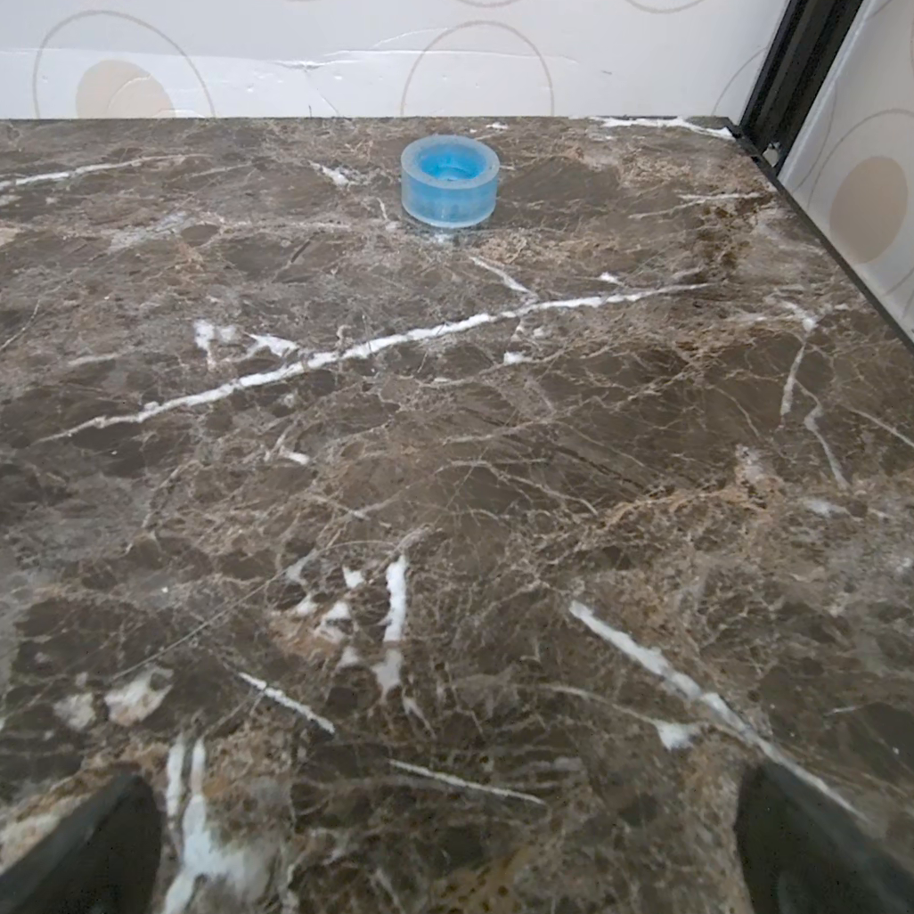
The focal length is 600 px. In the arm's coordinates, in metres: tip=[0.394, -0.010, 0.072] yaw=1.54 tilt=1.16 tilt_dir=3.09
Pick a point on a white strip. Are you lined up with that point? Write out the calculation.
White strip: at (275, 696)
Where the gripper would land if it went straight down: (431, 862)
Error right in the picture ≈ -0.042 m
Error up in the picture ≈ 0.036 m
Picture right, in the arm's axes = (cos(yaw), sin(yaw)) = (cos(1.54), sin(1.54)) = (0.031, 1.000)
Picture up, in the arm's axes = (-sin(yaw), cos(yaw)) = (-1.000, 0.031)
Move = error right × picture right + error up × picture up = -0.042 × (0.031, 1.000) + 0.036 × (-1.000, 0.031) = (-0.037, -0.041) m
New position = tip + move = (0.394, -0.010) + (-0.037, -0.041) = (0.357, -0.051) m
Length of the move = √((-0.037)² + (-0.041)²) = 0.055 m
Lined up (within 0.02 m)? 0.055 ≥ 0.02, so no
